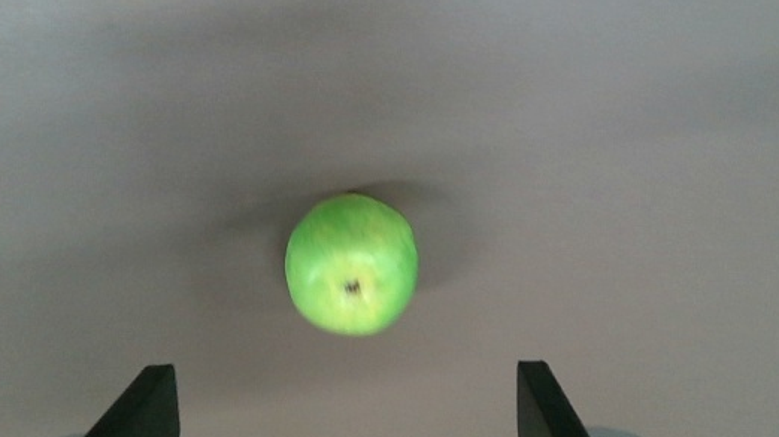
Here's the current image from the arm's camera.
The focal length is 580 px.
Along the gripper's forward direction, how far do the fingertips have left to the apple, in cm? Just the number. 15.0
